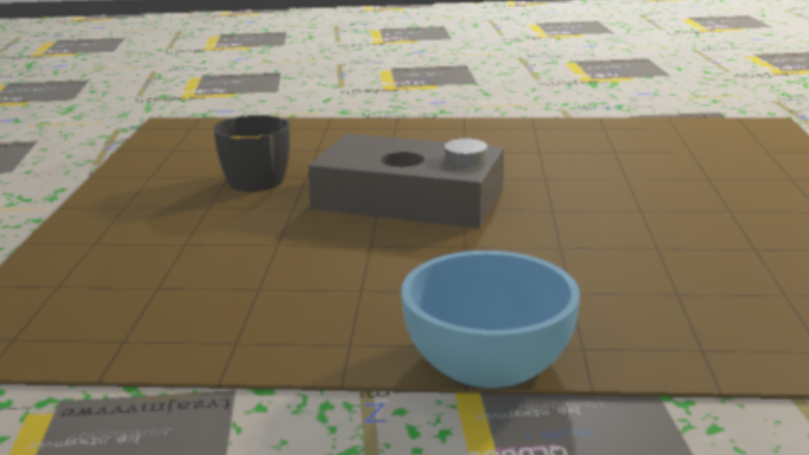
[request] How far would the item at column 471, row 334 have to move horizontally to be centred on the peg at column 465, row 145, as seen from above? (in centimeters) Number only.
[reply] 19
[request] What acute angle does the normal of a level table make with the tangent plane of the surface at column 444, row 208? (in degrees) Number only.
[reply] 0
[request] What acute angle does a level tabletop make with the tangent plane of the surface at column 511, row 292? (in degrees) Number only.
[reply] 69
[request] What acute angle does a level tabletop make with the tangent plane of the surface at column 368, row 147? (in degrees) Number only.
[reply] 0
